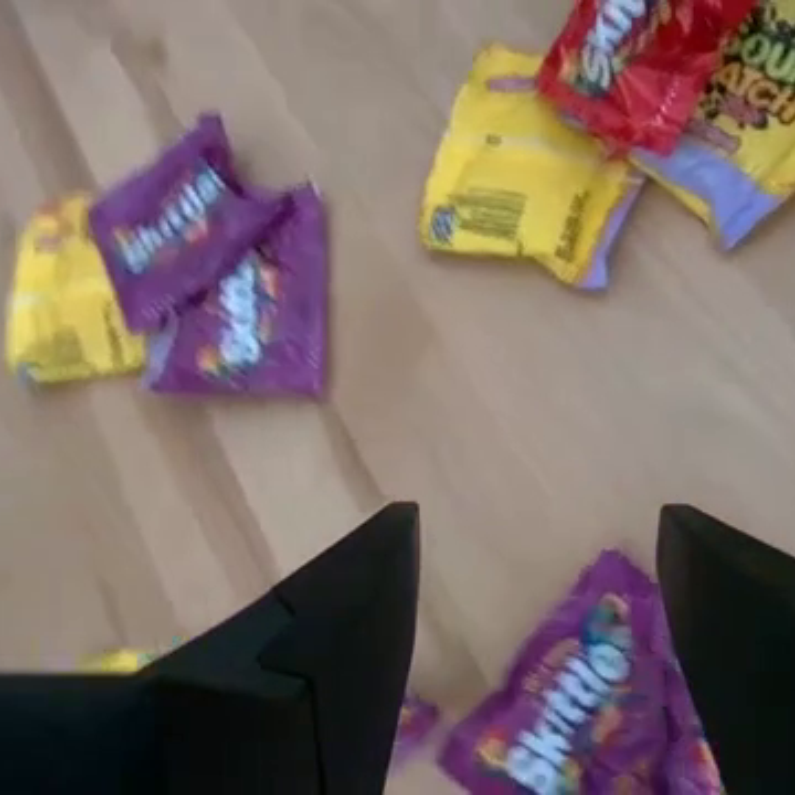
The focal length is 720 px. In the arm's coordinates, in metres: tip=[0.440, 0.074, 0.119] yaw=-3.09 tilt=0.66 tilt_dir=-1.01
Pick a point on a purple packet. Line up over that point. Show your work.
Purple packet: pixel (239, 345)
Spot straight below the gripper: (648, 538)
Error right in the picture: about -0.143 m
Error up in the picture: about 0.071 m
Picture right, in the arm's axes = (cos(yaw), sin(yaw)) = (cos(-3.09), sin(-3.09)) = (-0.999, -0.052)
Picture up, in the arm's axes = (-sin(yaw), cos(yaw)) = (0.052, -0.999)
Move = error right * picture right + error up * picture up = -0.143 * (-0.999, -0.052) + 0.071 * (0.052, -0.999) = (0.147, -0.063) m
New position = tip + move = (0.440, 0.074) + (0.147, -0.063) = (0.587, 0.011) m
Length of the move = sqrt(0.147^2 + (-0.063)^2) = 0.160 m
Lined up to begin with (within 0.02 m)? 0.160 >= 0.02, so no
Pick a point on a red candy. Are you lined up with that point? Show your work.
Red candy: pixel (632, 58)
Spot straight below the gripper: (648, 538)
Error right in the picture: about 0.007 m (measured parallel to the ground, though from here the point appears left of the landing spot)
Error up in the picture: about 0.142 m
Picture right, in the arm's axes = (cos(yaw), sin(yaw)) = (cos(-3.09), sin(-3.09)) = (-0.999, -0.052)
Picture up, in the arm's axes = (-sin(yaw), cos(yaw)) = (0.052, -0.999)
Move = error right * picture right + error up * picture up = 0.007 * (-0.999, -0.052) + 0.142 * (0.052, -0.999) = (0.000, -0.142) m
New position = tip + move = (0.440, 0.074) + (0.000, -0.142) = (0.440, -0.068) m
Length of the move = sqrt(0.000^2 + (-0.142)^2) = 0.142 m
Lined up (within 0.02 m)? 0.142 >= 0.02, so no
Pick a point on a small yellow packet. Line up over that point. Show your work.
Small yellow packet: pixel (71, 343)
Spot straight below the gripper: (648, 538)
Error right in the picture: about -0.225 m
Error up in the picture: about 0.080 m
Picture right, in the arm's axes = (cos(yaw), sin(yaw)) = (cos(-3.09), sin(-3.09)) = (-0.999, -0.052)
Picture up, in the arm's axes = (-sin(yaw), cos(yaw)) = (0.052, -0.999)
Move = error right * picture right + error up * picture up = -0.225 * (-0.999, -0.052) + 0.080 * (0.052, -0.999) = (0.229, -0.068) m
New position = tip + move = (0.440, 0.074) + (0.229, -0.068) = (0.669, 0.006) m
Length of the move = sqrt(0.229^2 + (-0.068)^2) = 0.239 m
Lined up to begin with (within 0.02 m)? 0.239 >= 0.02, so no
